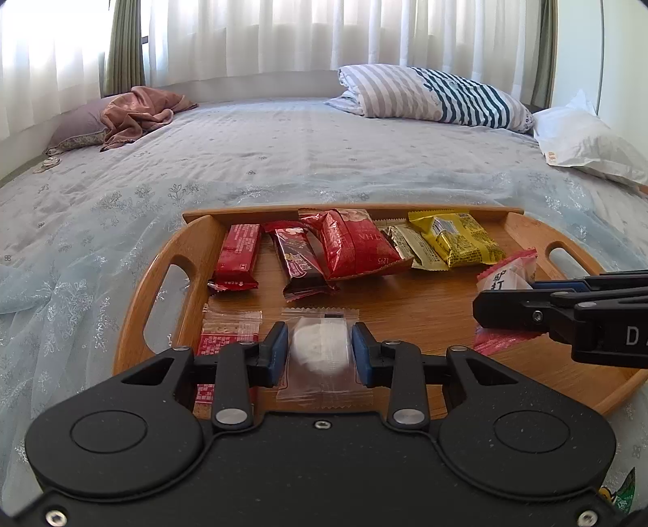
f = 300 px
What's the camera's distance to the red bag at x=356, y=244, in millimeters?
206 mm
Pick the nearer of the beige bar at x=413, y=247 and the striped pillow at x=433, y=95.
the beige bar
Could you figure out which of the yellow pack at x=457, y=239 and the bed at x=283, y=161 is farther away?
the bed
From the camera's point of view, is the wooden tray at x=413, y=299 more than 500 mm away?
no
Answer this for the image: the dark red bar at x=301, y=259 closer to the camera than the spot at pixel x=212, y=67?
yes
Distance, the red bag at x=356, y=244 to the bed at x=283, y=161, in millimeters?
312 mm
